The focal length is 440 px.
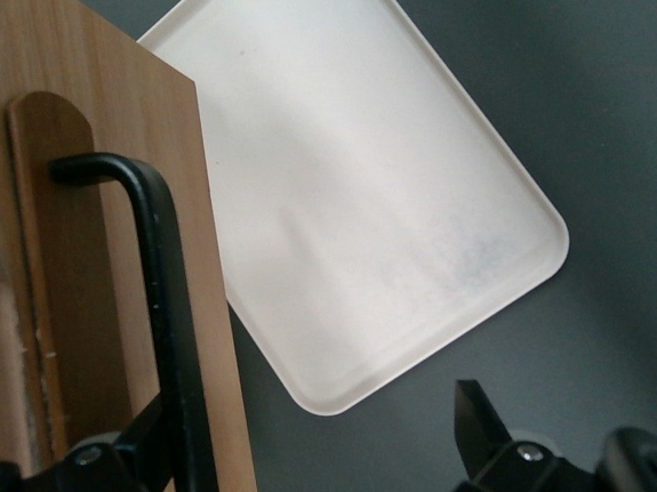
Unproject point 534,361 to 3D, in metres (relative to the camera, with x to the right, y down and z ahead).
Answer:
(0.167, 0.094, 0.350)

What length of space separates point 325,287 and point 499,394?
0.560 ft

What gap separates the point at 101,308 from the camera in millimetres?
151

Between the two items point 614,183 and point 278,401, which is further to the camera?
point 278,401

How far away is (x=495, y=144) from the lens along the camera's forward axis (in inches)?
13.69

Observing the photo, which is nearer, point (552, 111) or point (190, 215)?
point (190, 215)

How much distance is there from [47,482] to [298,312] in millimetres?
295

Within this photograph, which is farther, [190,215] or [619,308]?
[619,308]

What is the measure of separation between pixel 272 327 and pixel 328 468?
0.446ft

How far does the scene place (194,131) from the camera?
0.24 meters

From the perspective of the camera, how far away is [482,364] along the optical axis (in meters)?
0.36

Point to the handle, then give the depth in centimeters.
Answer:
[167, 306], 12.4 centimeters

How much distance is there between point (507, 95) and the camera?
13.57 inches

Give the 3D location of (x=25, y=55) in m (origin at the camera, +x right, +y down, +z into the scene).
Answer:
(-0.099, -0.062, 0.145)

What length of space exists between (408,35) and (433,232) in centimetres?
16.6

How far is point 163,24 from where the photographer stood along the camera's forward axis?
0.41 m

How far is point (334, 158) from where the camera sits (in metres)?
0.38

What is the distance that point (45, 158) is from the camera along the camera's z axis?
140mm
